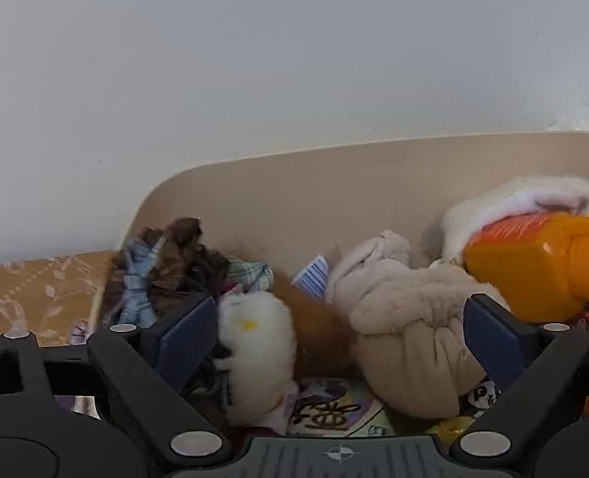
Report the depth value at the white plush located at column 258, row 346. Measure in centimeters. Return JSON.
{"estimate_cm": 18}
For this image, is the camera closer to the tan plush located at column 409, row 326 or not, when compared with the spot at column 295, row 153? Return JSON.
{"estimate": true}
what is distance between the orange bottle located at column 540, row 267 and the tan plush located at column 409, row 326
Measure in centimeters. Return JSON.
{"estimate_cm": 7}
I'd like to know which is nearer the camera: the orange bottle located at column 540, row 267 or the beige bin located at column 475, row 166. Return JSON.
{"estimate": "orange bottle"}
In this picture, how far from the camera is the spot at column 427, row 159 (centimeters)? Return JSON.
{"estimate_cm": 28}
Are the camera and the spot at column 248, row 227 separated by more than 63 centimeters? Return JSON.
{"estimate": false}
